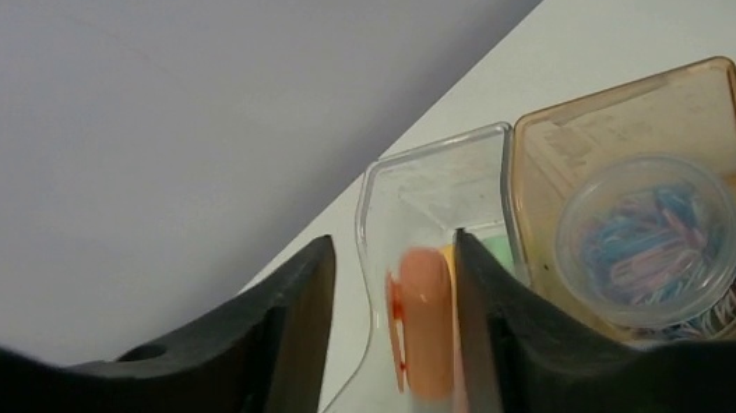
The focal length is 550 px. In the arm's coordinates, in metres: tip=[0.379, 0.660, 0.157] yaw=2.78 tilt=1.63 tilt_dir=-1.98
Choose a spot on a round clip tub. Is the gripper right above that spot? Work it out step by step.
Round clip tub: pixel (648, 242)
Going straight down, the gripper lands at: (569, 389)
Gap right in the picture: about 0.053 m
Gap up in the picture: about 0.017 m
Picture right, in the arm's axes = (cos(yaw), sin(yaw)) = (cos(2.78), sin(2.78)) = (-0.935, 0.354)
Picture up, in the arm's axes = (-sin(yaw), cos(yaw)) = (-0.354, -0.935)
Move = gap right * picture right + gap up * picture up = 0.053 * (-0.935, 0.354) + 0.017 * (-0.354, -0.935) = (-0.056, 0.003) m
Goal = tip + move = (0.379, 0.660) + (-0.056, 0.003) = (0.323, 0.663) m
Length of the move = sqrt((-0.056)^2 + 0.003^2) = 0.056 m
Lined up (within 0.02 m)? 0.056 >= 0.02, so no
